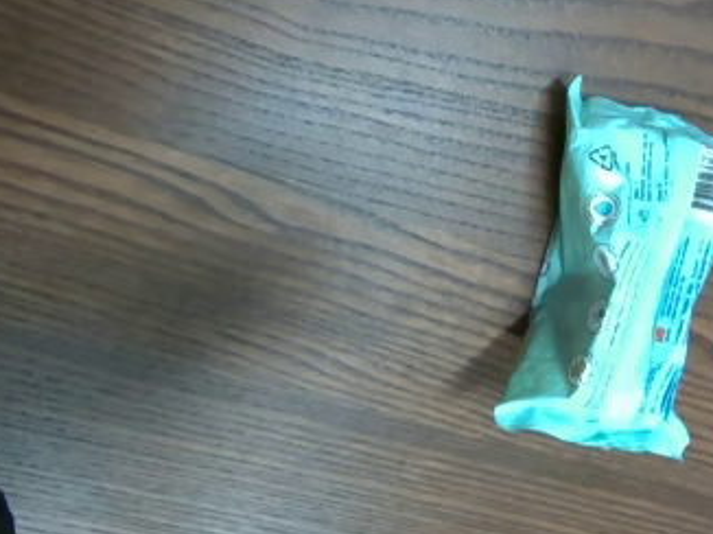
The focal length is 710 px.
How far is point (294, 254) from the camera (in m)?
0.25
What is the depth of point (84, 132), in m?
0.22
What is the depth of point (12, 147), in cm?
21.9
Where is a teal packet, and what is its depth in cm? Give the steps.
Position in the image: (657, 176)
Opposite edges: (589, 445), (664, 115)
Apparent span = √((664 − 589)² + (445 − 115)²) = 338 px
True span ≈ 12.2 cm
Depth = focal length × true span ÷ apparent span = 710 × 12.2 ÷ 338 = 25.6 cm
